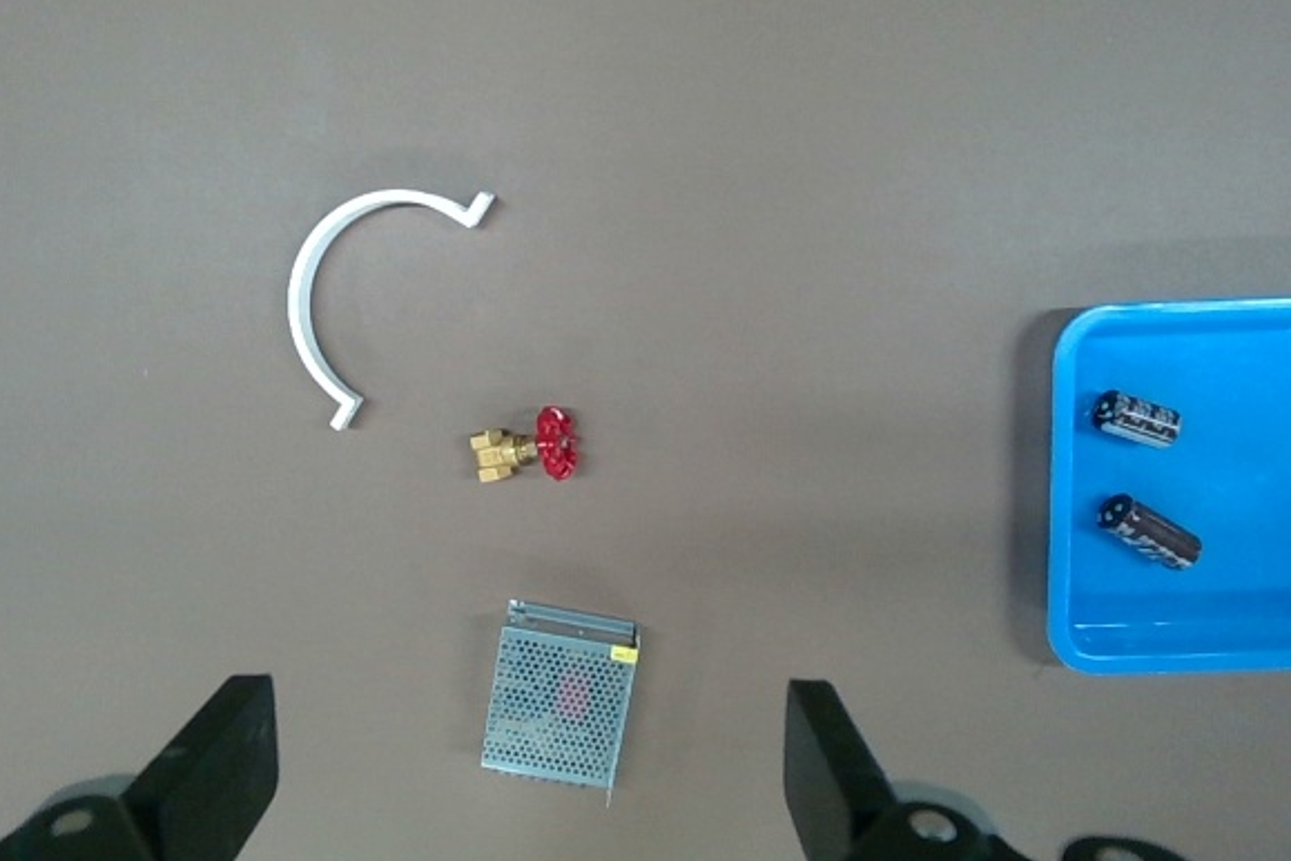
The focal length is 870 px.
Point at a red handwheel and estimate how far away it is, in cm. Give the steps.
Location: (556, 436)
Edges: (556, 407), (556, 478)
Size in the image = 478 - 407 = 71 px
Real size ≈ 4.9 cm
Depth = focal length · real size / size in the image = 870 · 4.9 / 71 = 60.0 cm
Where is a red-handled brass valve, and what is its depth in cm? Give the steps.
Location: (500, 451)
Edges: (471, 445), (576, 442)
Size in the image = √((576 - 471)² + (445 - 442)²) = 105 px
Real size ≈ 7.5 cm
Depth = focal length · real size / size in the image = 870 · 7.5 / 105 = 62.1 cm
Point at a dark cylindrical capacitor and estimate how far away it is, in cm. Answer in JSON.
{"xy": [1140, 525], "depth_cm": 60.3}
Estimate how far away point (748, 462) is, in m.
0.635
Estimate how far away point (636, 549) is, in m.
0.644
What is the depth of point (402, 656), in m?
0.660
